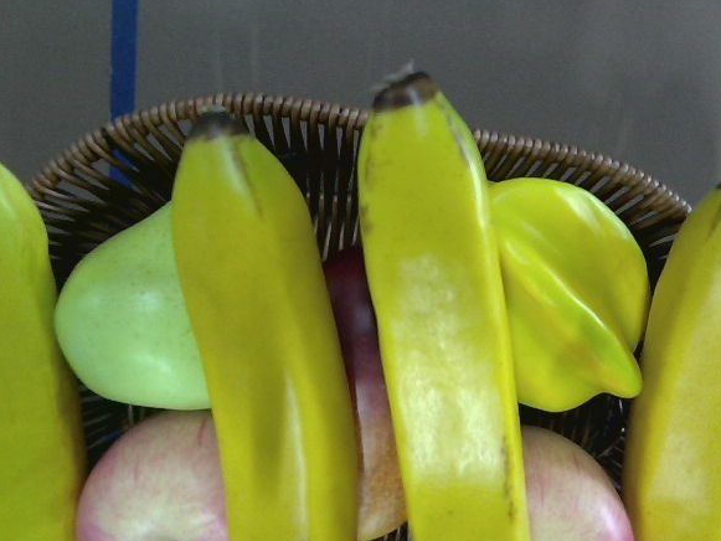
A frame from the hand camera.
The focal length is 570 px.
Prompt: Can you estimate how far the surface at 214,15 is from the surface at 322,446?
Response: 169 mm

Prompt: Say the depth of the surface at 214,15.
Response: 225 mm

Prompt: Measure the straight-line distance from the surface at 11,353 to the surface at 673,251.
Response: 220 mm

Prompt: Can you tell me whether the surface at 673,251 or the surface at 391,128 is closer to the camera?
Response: the surface at 391,128

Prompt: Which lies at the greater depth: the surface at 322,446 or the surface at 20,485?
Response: the surface at 20,485

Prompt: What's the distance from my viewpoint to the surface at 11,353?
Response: 187 mm

